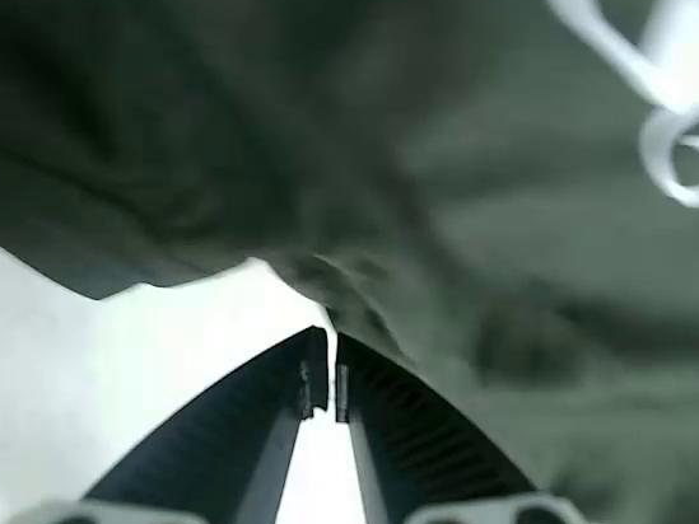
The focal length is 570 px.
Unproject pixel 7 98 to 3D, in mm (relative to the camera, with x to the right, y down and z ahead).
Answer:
(-86, -41, 147)

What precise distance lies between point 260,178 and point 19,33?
0.07 meters

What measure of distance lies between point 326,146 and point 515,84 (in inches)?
2.02

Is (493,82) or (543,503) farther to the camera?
(493,82)

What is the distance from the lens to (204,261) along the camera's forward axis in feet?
0.53

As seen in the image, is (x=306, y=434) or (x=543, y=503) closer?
(x=543, y=503)

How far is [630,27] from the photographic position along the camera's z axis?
0.462 ft

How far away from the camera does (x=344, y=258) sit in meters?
0.16

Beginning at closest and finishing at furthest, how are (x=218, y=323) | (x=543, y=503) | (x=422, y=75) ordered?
1. (x=543, y=503)
2. (x=422, y=75)
3. (x=218, y=323)

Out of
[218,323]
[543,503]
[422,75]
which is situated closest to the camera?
[543,503]

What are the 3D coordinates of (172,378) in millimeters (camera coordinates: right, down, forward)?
(-59, 39, 191)

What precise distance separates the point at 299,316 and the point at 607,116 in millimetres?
104

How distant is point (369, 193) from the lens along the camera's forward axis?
16.1 cm

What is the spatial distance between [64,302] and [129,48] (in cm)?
8.1

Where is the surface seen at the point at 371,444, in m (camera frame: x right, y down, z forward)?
(0.004, 0.031, 0.097)

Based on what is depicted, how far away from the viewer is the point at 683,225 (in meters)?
0.16

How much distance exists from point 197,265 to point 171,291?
0.02 m

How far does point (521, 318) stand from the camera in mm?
176

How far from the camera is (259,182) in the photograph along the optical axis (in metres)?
0.16

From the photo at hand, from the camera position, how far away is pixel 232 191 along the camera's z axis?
15.6cm

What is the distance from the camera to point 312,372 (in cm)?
12.6

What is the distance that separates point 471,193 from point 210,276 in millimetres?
80
